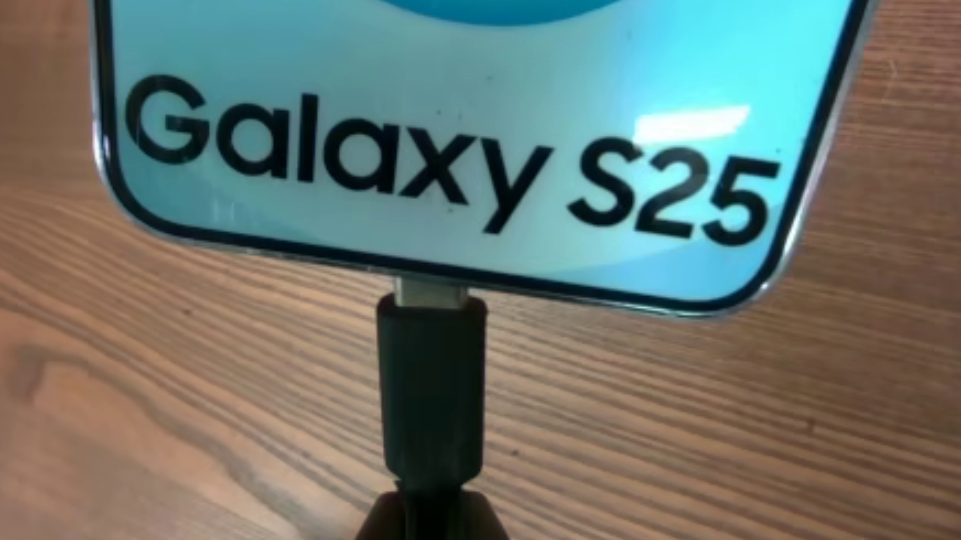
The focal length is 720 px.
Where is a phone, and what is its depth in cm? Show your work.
Location: (472, 76)
Endpoints: (95, 91), (845, 91)
Apparent size = 845 - 95 = 750 px
Physical size ≈ 7.0 cm
Depth = focal length × physical size / apparent size = 720 × 7.0 / 750 = 6.7 cm
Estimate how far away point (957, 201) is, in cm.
25.9
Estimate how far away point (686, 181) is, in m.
0.065
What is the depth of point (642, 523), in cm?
29.9
